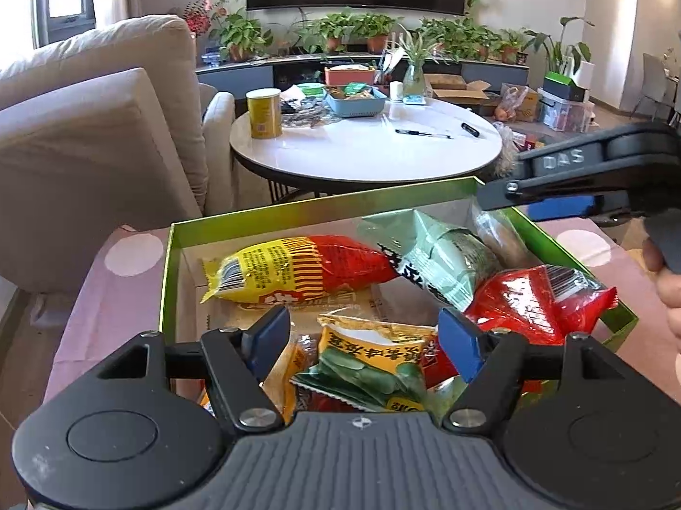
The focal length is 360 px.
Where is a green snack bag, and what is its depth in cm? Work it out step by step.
Location: (442, 257)
Edge pixels: (409, 279), (445, 222)
Size in pixels = √((445 − 409)² + (279 − 222)²) = 67 px
Physical size ≈ 4.1 cm
Distance from the camera = focal length × physical size ÷ size in pixels = 360 × 4.1 ÷ 67 = 22.0 cm
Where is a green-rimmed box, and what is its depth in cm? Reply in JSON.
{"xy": [206, 238], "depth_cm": 25.9}
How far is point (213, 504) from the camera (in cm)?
3.7
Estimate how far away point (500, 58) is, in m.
2.382
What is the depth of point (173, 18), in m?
0.388
